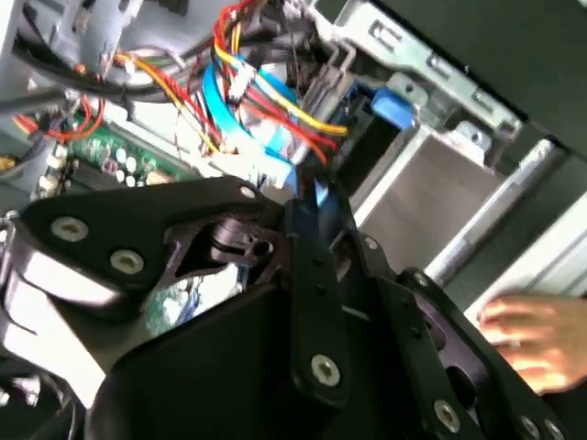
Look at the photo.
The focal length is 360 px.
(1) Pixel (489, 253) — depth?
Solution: Roughly 6.2 inches
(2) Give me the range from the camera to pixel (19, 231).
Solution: Roughly 2.5 inches
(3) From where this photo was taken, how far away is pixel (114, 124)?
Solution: Roughly 11.5 inches
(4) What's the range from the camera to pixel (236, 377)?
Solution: Roughly 2.5 inches
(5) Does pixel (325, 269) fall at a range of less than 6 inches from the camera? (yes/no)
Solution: Yes
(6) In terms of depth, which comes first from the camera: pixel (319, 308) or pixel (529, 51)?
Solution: Pixel (319, 308)
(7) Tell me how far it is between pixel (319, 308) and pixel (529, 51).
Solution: Roughly 4.7 inches
